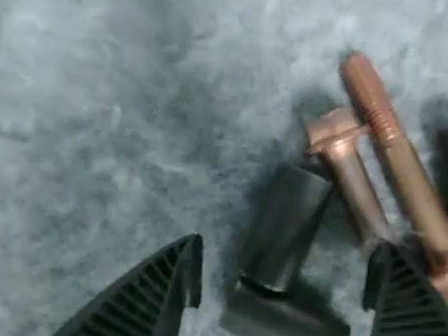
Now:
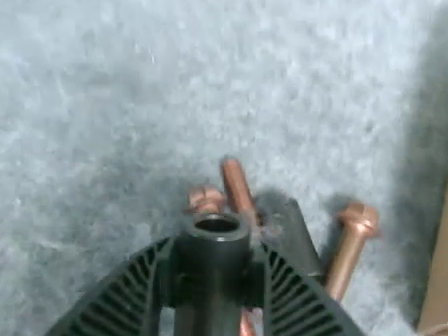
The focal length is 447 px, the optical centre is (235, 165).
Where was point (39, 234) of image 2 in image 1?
[151, 151]
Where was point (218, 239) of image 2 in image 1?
moved
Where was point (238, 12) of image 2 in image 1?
out of view
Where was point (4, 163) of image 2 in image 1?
[87, 53]
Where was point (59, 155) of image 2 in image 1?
[160, 38]
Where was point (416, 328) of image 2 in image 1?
out of view
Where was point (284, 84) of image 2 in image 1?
out of view
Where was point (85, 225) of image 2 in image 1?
[211, 138]
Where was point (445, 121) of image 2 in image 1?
out of view
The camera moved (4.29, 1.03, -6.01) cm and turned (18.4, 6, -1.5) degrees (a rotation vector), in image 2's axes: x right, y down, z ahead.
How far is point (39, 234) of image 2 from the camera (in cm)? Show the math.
Same point in image 1: (151, 151)
Lens distortion: small
Without the rotation = (151, 151) rotated by (-18.4, -6, 1.5) degrees = (95, 297)
Disparity in y = 297 - 234 = 63 px
Pixels from centre = 297 - 165 = 132 px
Depth = (focal length × move down - pixels from centre × move ahead) / disparity = (447 × 1.03 - 132 × (-6.01)) / 63 = (460.41 - (-793.32)) / 63 = 1253.73 / 63 = 19.9 cm
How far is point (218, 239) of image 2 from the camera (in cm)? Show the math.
Same point in image 1: it moved, so can't triangulate
Estimated depth ≈ 10.3 cm
